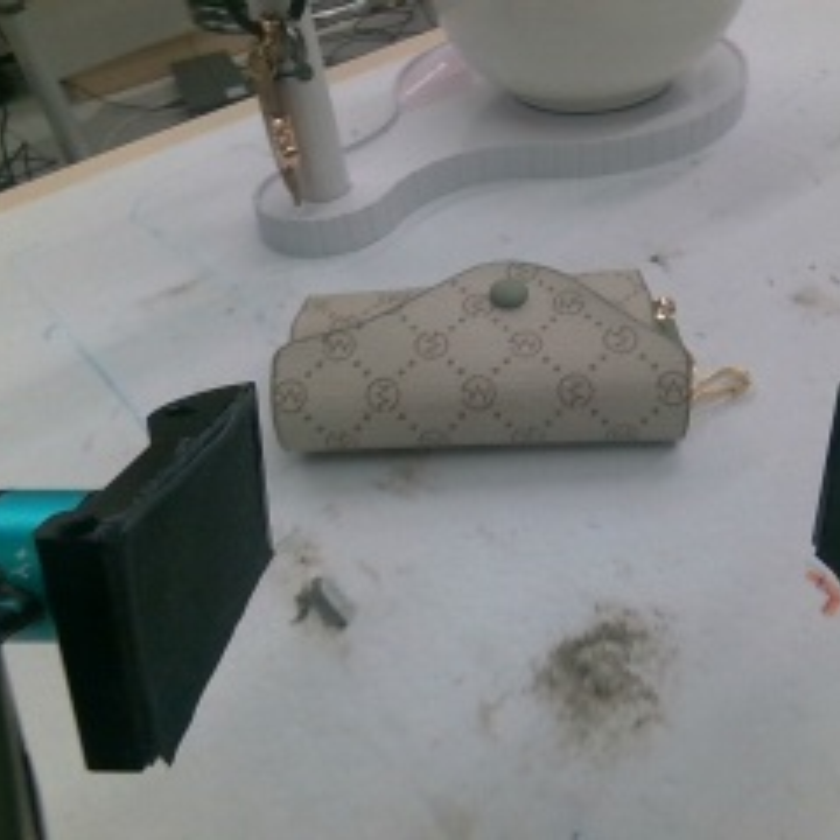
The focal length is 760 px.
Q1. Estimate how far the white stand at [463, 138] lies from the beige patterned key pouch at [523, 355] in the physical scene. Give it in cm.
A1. 16.8 centimetres

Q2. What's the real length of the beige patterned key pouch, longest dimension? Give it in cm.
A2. 10.6 centimetres

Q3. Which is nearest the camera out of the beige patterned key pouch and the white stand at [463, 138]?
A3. the beige patterned key pouch

